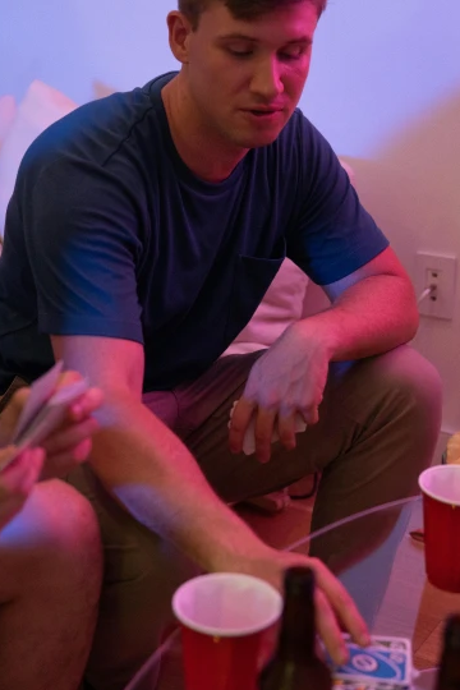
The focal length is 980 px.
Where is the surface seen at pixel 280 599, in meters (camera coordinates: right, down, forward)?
(0.04, 0.21, 0.79)

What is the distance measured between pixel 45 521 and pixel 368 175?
1435 mm

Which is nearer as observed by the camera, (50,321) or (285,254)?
(50,321)

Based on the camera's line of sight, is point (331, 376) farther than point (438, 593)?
Yes

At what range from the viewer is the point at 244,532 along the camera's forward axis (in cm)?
108

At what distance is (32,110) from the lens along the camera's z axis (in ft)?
7.85

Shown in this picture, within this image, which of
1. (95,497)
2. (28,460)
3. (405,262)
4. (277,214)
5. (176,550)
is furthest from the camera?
(405,262)

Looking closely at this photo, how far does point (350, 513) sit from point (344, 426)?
0.14m

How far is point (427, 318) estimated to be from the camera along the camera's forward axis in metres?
2.36

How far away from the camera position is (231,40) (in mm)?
1408

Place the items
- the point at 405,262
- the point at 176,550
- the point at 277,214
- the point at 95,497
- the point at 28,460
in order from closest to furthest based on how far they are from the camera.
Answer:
the point at 28,460 < the point at 176,550 < the point at 95,497 < the point at 277,214 < the point at 405,262

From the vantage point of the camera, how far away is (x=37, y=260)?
4.47 ft

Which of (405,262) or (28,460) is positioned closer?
(28,460)

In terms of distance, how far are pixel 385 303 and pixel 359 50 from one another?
882 mm

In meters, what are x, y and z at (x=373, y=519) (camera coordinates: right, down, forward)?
(0.19, 0.23, 1.27)

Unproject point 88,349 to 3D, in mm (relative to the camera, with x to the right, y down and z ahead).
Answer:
(-187, 6, 1304)

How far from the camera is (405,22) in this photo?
7.21ft

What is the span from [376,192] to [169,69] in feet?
2.18

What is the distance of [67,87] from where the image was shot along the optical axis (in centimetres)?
277

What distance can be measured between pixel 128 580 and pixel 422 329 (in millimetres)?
1262

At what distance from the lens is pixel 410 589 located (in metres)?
1.15

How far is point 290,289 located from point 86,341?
981mm

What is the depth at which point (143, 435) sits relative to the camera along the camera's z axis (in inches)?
47.8
